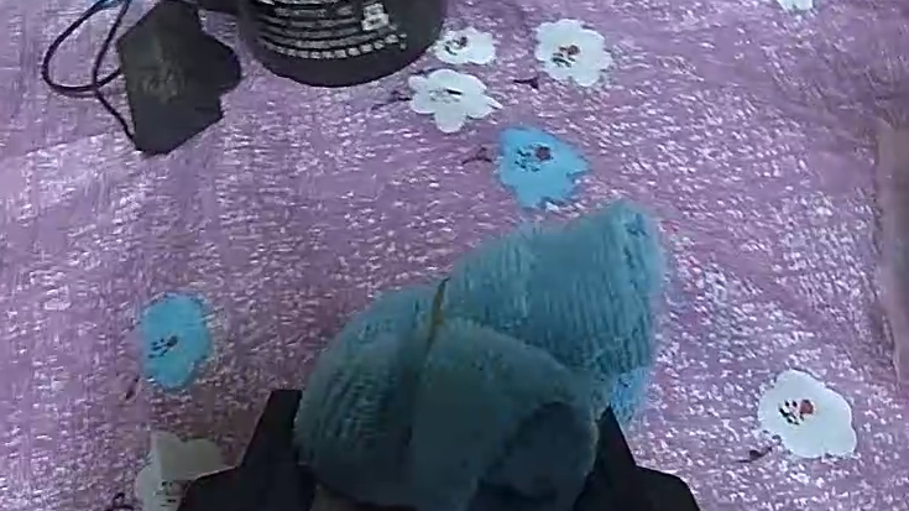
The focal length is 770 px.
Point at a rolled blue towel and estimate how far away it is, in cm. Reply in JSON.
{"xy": [492, 361], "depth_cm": 9.9}
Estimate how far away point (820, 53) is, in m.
0.185
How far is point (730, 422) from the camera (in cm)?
13.1
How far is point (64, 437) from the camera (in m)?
0.138
